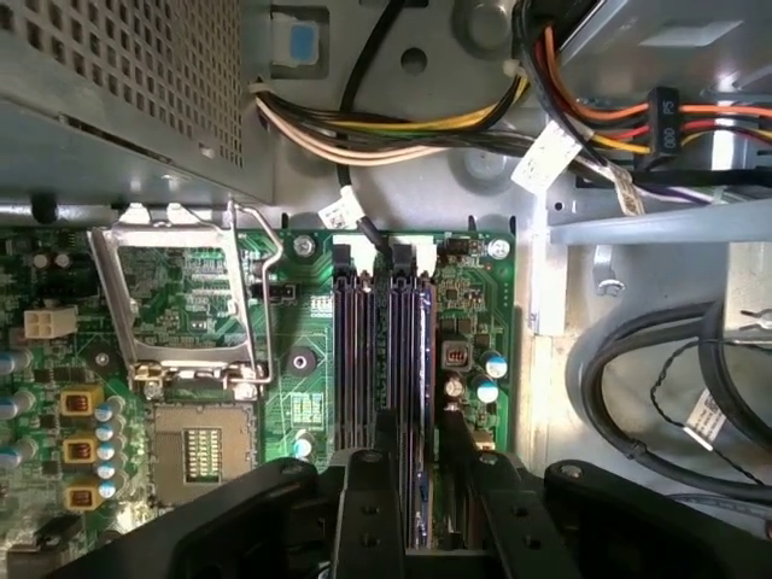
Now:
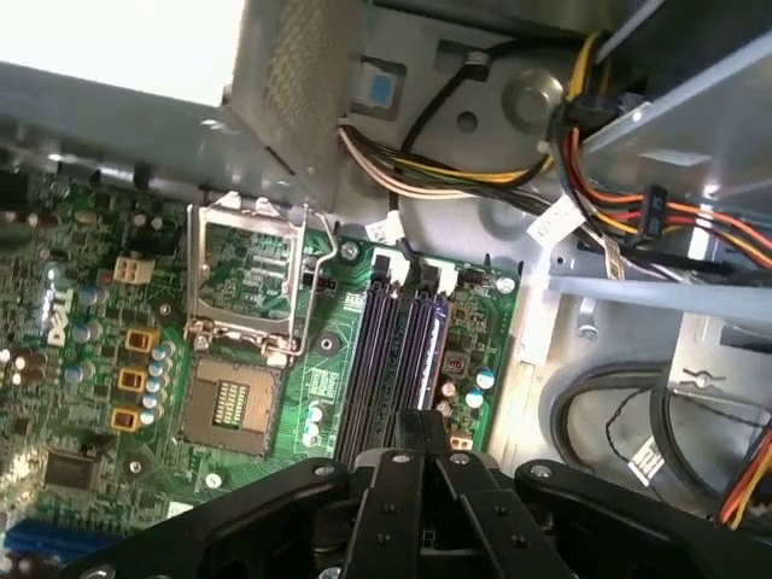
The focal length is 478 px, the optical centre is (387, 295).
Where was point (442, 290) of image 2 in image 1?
[421, 270]
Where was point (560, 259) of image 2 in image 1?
[558, 205]
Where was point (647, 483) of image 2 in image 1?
[709, 446]
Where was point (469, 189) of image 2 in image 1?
[432, 142]
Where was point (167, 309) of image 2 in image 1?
[104, 358]
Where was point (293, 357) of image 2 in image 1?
[263, 385]
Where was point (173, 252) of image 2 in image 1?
[95, 290]
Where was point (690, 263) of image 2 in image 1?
[718, 177]
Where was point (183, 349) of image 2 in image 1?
[135, 401]
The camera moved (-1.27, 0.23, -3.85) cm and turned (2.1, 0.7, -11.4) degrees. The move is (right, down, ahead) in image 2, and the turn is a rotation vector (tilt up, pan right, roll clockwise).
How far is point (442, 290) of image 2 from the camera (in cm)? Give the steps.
Match in image 1: (421, 270)
Lens distortion: small
Corrected for the turn = (421, 270) rotated by (-2.1, -0.7, 11.4) degrees = (418, 294)
Parallax in x = 418 − 442 = -24 px
Pixels from centre = 418 − 387 = 31 px
Depth = (focal length × move right − pixels from centre × move ahead) ÷ parallax = (478 × (-1.27) − 31 × (-3.85)) ÷ (-24) = (-607.06 − (-119.35)) ÷ (-24) = -487.71 ÷ (-24) = 20.3 cm
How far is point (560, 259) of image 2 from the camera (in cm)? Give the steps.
Match in image 1: (558, 205)
Lens distortion: small
Corrected for the turn = (558, 205) rotated by (-2.1, -0.7, 11.4) degrees = (563, 258)
Parallax in x = 563 − 560 = 3 px, too small to triangulate
Estimated depth ≈ 22.2 cm
